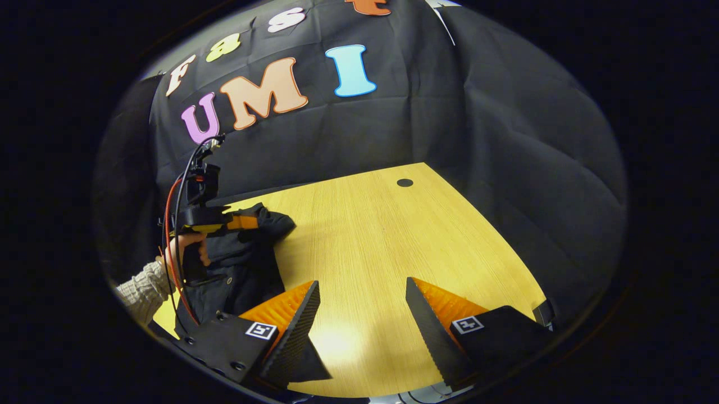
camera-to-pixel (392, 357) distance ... 0.197 meters.
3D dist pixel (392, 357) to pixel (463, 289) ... 0.182 meters.
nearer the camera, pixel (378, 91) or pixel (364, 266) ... Pixel (364, 266).
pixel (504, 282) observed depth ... 0.259 meters.
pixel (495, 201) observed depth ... 0.700 meters.
